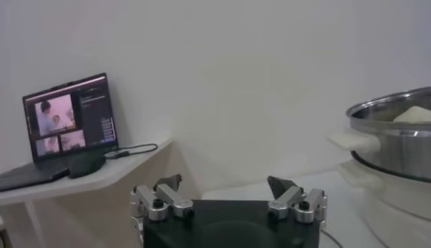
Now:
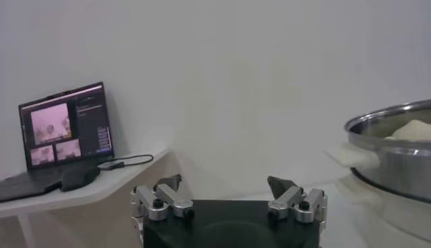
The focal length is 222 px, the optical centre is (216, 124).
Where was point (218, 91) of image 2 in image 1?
[221, 81]
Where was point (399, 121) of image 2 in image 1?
[399, 108]
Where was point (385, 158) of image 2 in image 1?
[386, 141]
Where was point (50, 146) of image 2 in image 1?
[55, 137]
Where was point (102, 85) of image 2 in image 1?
[105, 76]
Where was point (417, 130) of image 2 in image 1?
[417, 115]
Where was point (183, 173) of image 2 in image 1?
[186, 163]
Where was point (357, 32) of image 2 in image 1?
[360, 20]
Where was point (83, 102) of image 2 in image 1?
[86, 93]
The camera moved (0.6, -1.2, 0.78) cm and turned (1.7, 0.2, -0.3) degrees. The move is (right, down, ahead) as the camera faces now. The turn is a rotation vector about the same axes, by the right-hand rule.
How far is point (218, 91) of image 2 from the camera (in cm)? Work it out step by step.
Same point in image 1: (221, 81)
Lens distortion: small
With the camera's turn undone = (221, 81) rotated by (-1.7, -0.2, 0.3) degrees = (220, 88)
Shift in y = 88 - 91 = -3 px, too small to triangulate
Depth: about 68.1 cm
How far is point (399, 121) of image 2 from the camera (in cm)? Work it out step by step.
Same point in image 1: (399, 108)
Lens distortion: small
With the camera's turn undone = (399, 108) rotated by (-1.7, -0.2, 0.3) degrees = (397, 116)
Shift in y = 116 - 121 = -5 px, too small to triangulate
Depth: about 41.9 cm
